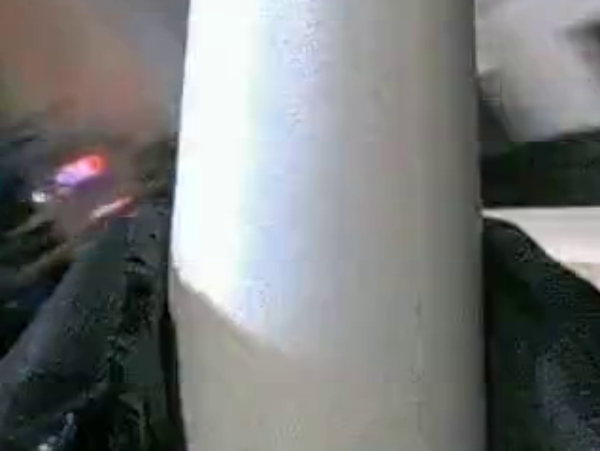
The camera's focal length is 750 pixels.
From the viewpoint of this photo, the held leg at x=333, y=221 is three inches away.
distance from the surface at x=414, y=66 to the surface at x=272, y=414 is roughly two inches
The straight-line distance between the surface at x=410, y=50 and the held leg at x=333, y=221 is one inch.
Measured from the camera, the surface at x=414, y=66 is four inches away.
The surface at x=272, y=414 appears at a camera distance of three inches.
